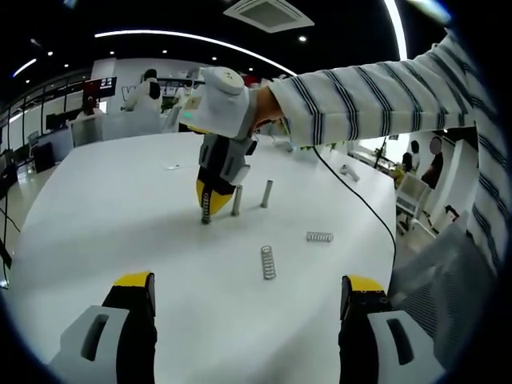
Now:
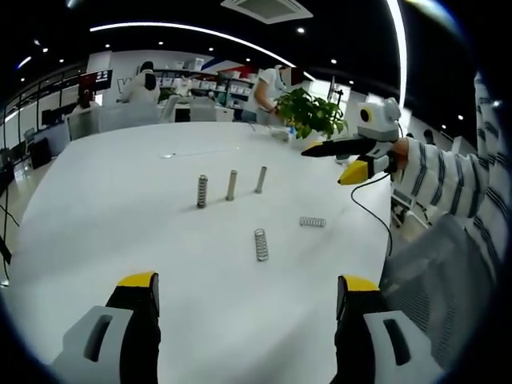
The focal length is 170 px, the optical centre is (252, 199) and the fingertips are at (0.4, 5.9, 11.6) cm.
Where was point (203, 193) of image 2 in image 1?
[208, 208]
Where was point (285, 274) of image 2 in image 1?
[292, 292]
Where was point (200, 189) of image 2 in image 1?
[204, 204]
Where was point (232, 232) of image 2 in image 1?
[238, 249]
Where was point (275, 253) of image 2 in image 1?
[281, 270]
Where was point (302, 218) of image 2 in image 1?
[309, 233]
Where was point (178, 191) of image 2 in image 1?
[181, 205]
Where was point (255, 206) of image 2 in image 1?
[261, 221]
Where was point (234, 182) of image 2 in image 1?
[239, 196]
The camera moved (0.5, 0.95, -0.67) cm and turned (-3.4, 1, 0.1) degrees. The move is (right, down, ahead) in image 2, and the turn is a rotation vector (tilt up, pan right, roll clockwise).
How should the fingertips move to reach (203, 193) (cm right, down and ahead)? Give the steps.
In image 1: (208, 208)
Lens distortion: small
With the camera's turn undone = (208, 208) rotated by (3.4, -1, -0.1) degrees = (205, 198)
Parallax in y = 198 - 193 = 5 px, too small to triangulate
Estimated depth ≈ 26.9 cm
Right of the camera ≈ -7.9 cm
Down from the camera ≈ -1.0 cm
Offset = (right, down, depth) - fingertips = (-7.9, -1.0, 26.9) - (0.4, 5.9, 11.6) = (-8.3, -6.9, 15.3) cm
Is that point where the fingertips would close? no
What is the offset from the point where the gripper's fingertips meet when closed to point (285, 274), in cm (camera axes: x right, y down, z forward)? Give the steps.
In image 1: (292, 292)
Lens distortion: too large to triangulate
Estimated depth ≈ 20.2 cm
Right of the camera ≈ 4.3 cm
Down from the camera ≈ 9.8 cm
Offset = (right, down, depth) - fingertips = (4.3, 9.8, 20.2) - (0.4, 5.9, 11.6) = (3.9, 3.9, 8.6) cm
Is that point where the fingertips would close? no
